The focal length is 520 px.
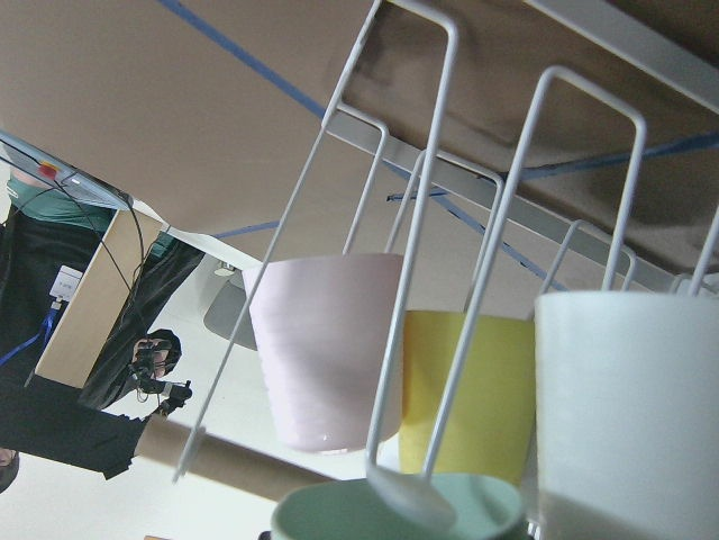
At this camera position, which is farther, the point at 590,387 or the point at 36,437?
the point at 36,437

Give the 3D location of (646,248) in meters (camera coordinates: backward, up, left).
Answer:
(-0.285, 0.014, -0.156)

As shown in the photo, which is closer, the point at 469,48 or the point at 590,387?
the point at 590,387

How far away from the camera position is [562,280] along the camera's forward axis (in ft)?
1.21

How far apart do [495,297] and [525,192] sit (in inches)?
7.67

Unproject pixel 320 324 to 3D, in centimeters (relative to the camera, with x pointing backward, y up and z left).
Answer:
(-21.1, -2.1, 1.6)

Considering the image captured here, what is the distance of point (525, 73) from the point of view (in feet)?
0.64

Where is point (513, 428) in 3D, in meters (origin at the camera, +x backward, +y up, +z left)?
(-0.235, -0.069, -0.069)

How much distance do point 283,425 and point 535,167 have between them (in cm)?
16.8

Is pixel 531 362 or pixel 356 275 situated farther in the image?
pixel 531 362

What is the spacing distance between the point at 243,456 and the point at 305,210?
0.29 m

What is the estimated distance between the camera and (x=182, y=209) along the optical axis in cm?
56.8

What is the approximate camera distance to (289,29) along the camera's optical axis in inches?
8.76

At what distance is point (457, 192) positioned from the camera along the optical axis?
0.28 m

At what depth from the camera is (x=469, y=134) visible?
0.25m

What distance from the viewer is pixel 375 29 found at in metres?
0.20

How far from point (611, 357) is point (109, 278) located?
48.10 inches

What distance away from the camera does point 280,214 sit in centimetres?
46.5

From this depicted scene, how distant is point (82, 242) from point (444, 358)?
1.44 metres

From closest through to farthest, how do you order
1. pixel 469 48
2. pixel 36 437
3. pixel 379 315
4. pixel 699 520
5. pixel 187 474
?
pixel 699 520 < pixel 187 474 < pixel 469 48 < pixel 379 315 < pixel 36 437

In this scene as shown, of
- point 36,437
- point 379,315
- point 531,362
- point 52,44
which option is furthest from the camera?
point 36,437

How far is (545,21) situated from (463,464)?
177mm

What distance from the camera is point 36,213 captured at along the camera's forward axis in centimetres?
135.1
